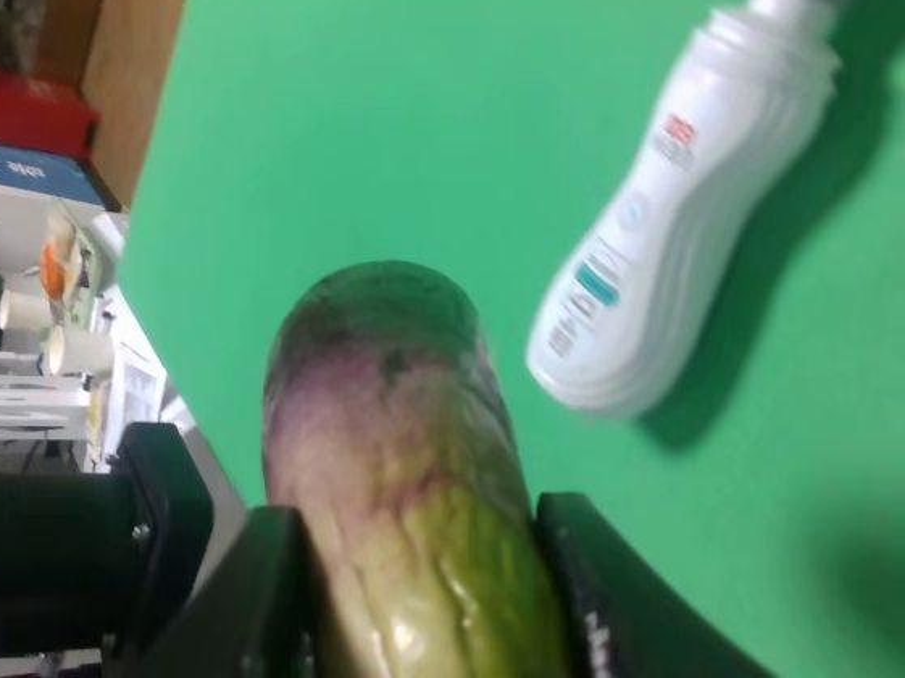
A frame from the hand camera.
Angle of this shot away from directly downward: 52 degrees
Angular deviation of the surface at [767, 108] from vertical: 32 degrees
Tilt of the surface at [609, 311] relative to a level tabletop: 17 degrees
